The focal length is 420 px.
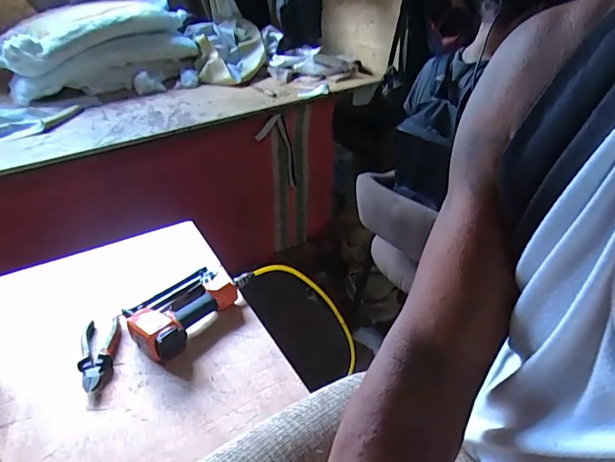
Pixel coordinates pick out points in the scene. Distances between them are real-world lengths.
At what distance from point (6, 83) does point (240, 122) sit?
1222mm

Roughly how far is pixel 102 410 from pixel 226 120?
107.8 centimetres

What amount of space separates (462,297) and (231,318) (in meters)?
0.576

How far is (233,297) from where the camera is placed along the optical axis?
2.678 feet

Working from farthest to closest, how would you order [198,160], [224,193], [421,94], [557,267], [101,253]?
[224,193], [198,160], [421,94], [101,253], [557,267]

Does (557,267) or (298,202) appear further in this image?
(298,202)

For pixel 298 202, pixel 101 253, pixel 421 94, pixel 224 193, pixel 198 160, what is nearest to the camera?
pixel 101 253

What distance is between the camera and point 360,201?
1181 millimetres

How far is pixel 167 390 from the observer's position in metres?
0.673

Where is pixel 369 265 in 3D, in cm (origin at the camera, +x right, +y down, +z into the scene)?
(24.7, 13.6, 166.8)

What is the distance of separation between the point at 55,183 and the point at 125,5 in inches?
34.00

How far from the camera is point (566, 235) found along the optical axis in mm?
227

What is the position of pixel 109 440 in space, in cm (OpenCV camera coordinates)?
(-28.4, 30.1, 60.1)

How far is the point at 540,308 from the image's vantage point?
25.9cm

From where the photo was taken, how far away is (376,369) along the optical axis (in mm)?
351

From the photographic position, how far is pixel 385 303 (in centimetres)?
170.6

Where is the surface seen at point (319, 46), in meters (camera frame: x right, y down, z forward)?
(0.052, -0.815, 1.857)

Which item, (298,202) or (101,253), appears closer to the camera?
(101,253)

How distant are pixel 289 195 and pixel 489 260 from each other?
1624mm

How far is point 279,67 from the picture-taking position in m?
1.842

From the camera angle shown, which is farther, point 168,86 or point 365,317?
point 168,86

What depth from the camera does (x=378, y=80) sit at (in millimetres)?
1773

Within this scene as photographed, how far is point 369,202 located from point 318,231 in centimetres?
104.0
